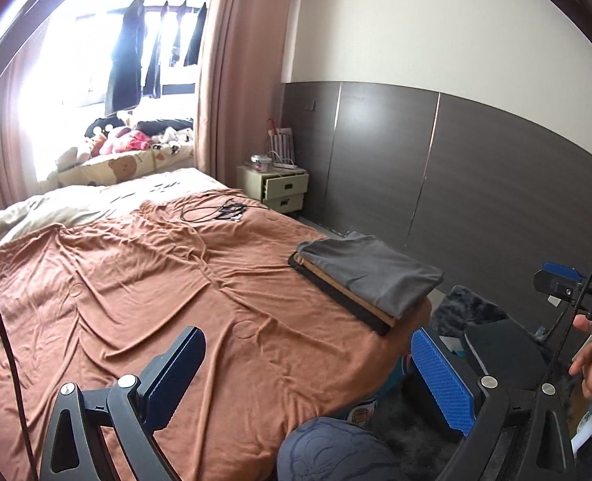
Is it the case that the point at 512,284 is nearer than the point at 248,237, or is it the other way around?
the point at 248,237

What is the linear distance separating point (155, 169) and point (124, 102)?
2.208 ft

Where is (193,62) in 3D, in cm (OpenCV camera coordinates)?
(-86.2, -149.9, 154.7)

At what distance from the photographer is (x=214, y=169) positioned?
5.913 ft

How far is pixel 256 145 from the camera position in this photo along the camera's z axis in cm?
198.3

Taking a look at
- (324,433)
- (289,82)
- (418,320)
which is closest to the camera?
(324,433)

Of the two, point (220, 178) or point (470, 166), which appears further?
point (220, 178)

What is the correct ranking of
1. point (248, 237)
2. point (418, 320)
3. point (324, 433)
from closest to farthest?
1. point (324, 433)
2. point (418, 320)
3. point (248, 237)

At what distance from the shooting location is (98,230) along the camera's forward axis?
0.794 m

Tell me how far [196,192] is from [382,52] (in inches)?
58.84

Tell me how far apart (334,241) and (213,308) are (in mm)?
396

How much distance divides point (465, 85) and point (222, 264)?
1.527 metres

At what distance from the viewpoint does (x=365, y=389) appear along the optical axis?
40.9 centimetres

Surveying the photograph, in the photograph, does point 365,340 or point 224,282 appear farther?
point 224,282

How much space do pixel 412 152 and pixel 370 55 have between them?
0.777 meters

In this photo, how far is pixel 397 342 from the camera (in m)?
0.500

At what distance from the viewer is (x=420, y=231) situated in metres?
1.440

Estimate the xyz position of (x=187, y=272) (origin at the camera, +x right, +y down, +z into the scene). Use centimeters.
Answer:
(-32.3, 9.2, 68.3)

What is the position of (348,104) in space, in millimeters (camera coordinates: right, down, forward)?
(365, -990, 1571)

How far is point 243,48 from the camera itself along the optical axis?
1.432 meters

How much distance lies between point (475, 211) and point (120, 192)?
2.082 m

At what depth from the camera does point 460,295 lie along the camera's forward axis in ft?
3.863

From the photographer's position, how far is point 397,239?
1583 mm
